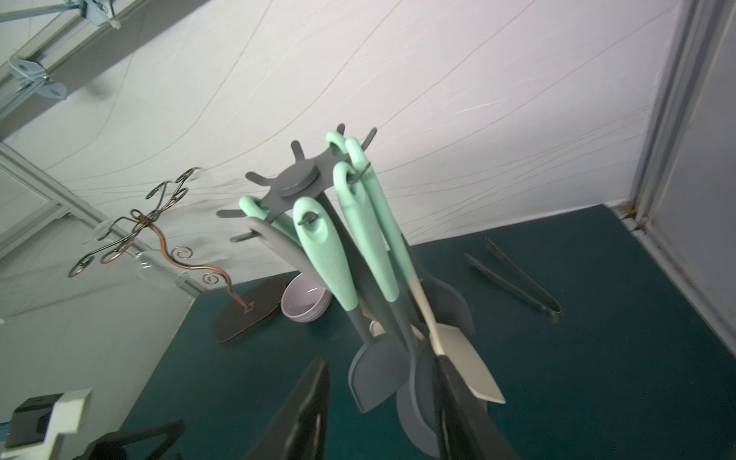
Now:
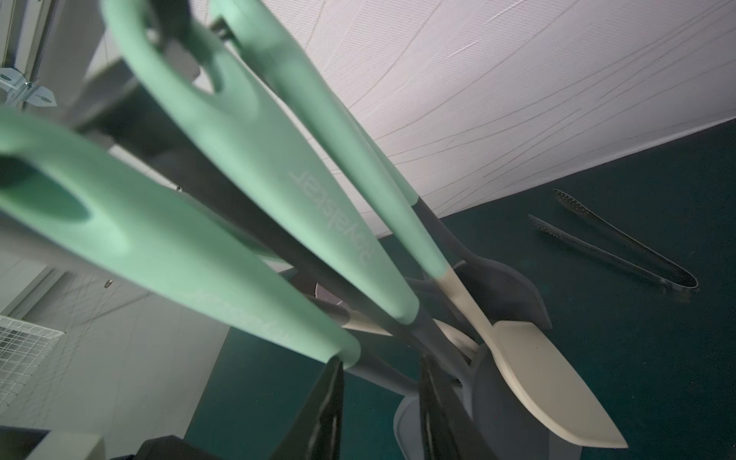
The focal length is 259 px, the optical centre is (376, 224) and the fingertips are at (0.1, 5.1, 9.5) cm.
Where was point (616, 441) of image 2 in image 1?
[499, 398]
